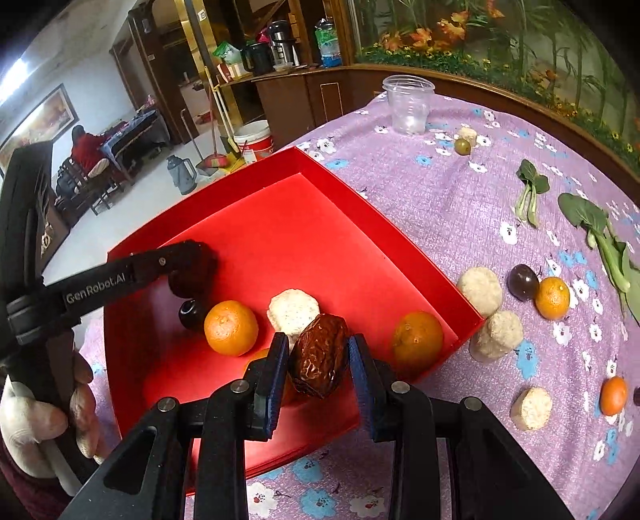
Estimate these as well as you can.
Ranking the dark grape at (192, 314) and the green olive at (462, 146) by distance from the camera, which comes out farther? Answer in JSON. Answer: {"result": "green olive"}
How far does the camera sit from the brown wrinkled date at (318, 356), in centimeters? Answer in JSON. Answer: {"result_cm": 10.6}
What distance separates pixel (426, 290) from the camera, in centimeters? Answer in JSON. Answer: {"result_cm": 15.3}
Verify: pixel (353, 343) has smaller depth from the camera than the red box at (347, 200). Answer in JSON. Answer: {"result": true}
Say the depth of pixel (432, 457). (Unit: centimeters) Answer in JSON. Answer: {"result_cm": 4.5}
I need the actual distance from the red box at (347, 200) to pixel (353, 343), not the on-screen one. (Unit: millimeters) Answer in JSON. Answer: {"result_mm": 125}
